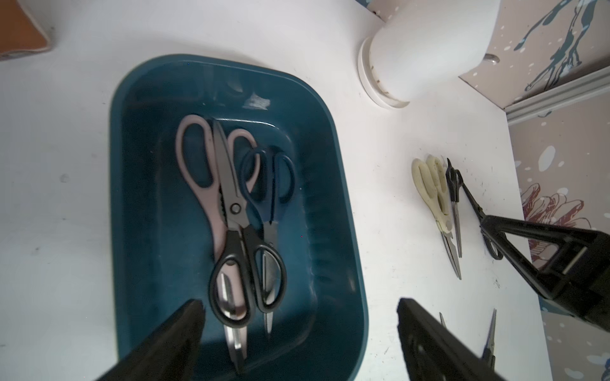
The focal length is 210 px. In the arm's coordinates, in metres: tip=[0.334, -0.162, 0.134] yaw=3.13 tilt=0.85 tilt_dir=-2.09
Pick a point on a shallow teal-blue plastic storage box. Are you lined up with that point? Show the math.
Shallow teal-blue plastic storage box: at (259, 99)
Where the gripper would land, going straight down: (244, 277)
Error right in the image ≈ 0.000 m
Error up in the image ≈ 0.148 m
Image right, in the arm's axes = (cos(yaw), sin(yaw)) = (cos(3.13), sin(3.13)) = (-1.000, 0.012)
Image up, in the arm's axes = (-sin(yaw), cos(yaw)) = (-0.012, -1.000)
Move = error right × image right + error up × image up = 0.000 × (-1.000, 0.012) + 0.148 × (-0.012, -1.000) = (-0.002, -0.148) m
New position = tip + move = (0.334, -0.162) + (-0.002, -0.148) = (0.332, -0.310) m
Length of the move = √((-0.002)² + (-0.148)²) = 0.148 m
Lined up (within 0.02 m)? 0.148 ≥ 0.02, so no
